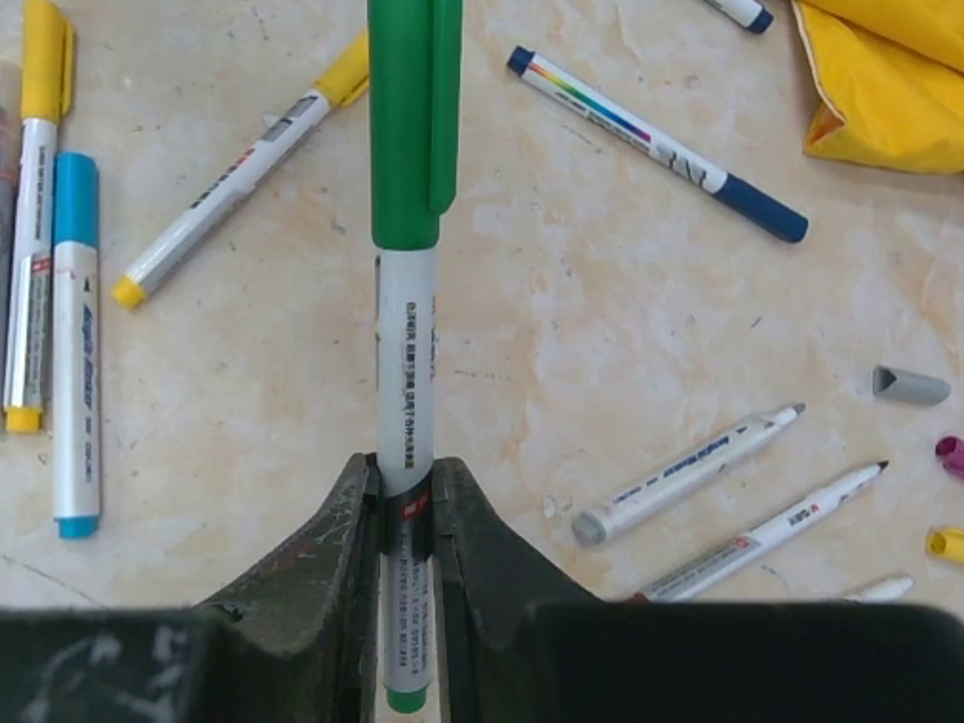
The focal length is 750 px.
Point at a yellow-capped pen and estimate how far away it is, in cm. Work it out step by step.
Location: (46, 27)
Edges: (28, 431), (50, 2)
Size in pixels = √((50 - 28)² + (431 - 2)²) = 430 px
True size ≈ 14.0 cm
Distance from the camera = focal length · true size / size in pixels = 750 · 14.0 / 430 = 24.4 cm
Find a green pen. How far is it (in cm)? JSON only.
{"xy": [415, 6], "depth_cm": 10.3}
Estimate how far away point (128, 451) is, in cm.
24.0
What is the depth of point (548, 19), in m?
0.30
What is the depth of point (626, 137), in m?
0.30
